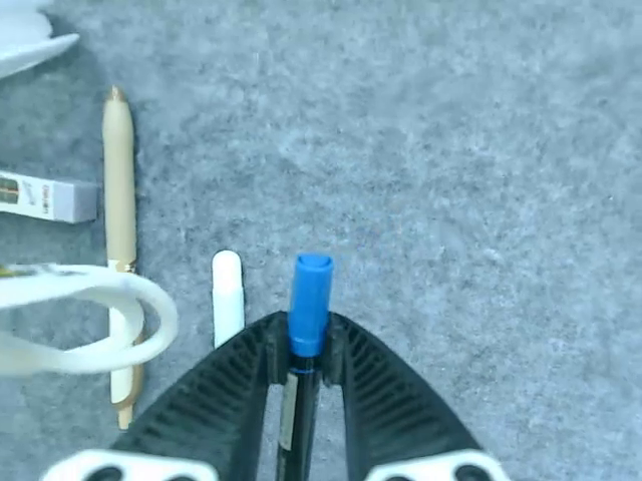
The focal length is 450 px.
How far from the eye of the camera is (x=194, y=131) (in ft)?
0.59

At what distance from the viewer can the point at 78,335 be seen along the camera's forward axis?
0.664 feet

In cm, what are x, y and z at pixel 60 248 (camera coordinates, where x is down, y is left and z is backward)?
(0.3, 11.8, -19.7)

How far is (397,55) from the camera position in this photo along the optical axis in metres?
0.17

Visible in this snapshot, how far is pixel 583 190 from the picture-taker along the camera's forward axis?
16.5 cm

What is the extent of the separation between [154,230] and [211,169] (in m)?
0.04

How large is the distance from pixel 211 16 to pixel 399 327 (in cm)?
14.1

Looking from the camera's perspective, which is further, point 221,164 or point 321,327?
point 221,164

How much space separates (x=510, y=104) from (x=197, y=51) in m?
0.12

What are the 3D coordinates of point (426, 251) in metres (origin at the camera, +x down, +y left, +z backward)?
(0.004, -0.036, -0.175)

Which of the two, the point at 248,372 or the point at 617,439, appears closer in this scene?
the point at 248,372

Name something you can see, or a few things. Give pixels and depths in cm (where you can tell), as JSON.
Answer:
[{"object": "blue-capped pen", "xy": [312, 286]}, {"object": "white pen", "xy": [228, 291], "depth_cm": 18.0}, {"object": "desk", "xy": [482, 150], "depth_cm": 16.7}]

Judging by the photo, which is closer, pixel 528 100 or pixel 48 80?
pixel 528 100

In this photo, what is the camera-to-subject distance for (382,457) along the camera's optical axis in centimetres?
7.9

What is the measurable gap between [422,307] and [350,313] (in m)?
0.03

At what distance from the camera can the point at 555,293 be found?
6.75 inches

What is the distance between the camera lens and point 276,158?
0.583 feet

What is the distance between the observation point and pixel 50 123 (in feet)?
0.62
